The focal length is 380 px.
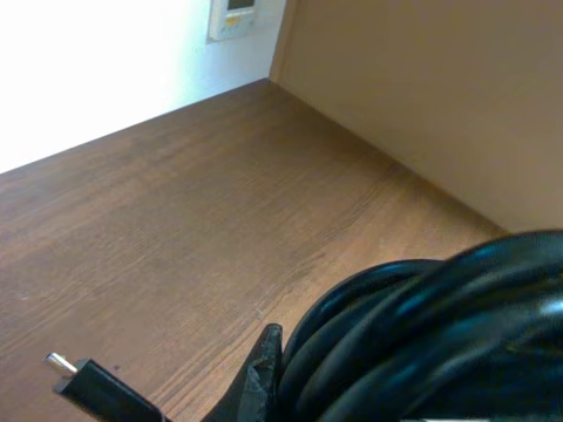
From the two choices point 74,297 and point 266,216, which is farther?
point 266,216

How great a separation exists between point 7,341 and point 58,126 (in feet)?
1.061

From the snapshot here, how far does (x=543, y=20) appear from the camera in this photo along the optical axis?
23.88 inches

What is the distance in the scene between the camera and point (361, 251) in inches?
25.29

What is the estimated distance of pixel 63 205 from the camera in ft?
1.846

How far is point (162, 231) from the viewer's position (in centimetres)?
57.4

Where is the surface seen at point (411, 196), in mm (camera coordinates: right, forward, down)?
(277, 793, -31)

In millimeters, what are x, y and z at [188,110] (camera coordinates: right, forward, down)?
(-189, 800, -206)

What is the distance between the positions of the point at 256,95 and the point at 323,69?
0.556 feet

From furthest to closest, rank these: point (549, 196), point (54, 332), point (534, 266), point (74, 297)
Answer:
1. point (549, 196)
2. point (74, 297)
3. point (54, 332)
4. point (534, 266)

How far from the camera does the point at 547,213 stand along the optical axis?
0.735 meters

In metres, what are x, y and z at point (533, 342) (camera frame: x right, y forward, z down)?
(0.042, 0.060, 0.022)

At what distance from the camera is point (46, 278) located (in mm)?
483

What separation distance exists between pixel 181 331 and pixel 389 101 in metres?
0.641

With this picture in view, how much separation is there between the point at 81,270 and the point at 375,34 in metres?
0.694

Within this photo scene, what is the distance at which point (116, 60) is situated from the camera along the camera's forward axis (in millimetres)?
613

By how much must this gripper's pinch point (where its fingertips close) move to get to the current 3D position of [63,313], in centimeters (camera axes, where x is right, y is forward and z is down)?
(-25.7, 36.4, 8.5)

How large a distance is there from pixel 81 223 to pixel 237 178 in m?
0.257

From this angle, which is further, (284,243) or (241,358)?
(284,243)

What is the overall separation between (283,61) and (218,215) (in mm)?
511

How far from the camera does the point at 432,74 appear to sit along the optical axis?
2.467 ft

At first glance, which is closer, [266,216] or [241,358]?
[241,358]

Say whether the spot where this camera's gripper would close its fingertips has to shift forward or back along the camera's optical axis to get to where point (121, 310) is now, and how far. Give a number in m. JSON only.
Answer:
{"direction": "forward", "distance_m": 0.382}

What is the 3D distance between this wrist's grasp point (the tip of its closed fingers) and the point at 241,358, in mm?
406

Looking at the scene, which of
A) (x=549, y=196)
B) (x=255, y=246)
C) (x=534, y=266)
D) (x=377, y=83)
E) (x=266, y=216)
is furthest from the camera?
(x=377, y=83)

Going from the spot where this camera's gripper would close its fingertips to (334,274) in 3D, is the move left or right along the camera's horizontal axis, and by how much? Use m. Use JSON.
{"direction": "right", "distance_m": 0.078}

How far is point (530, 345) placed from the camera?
0.060 meters
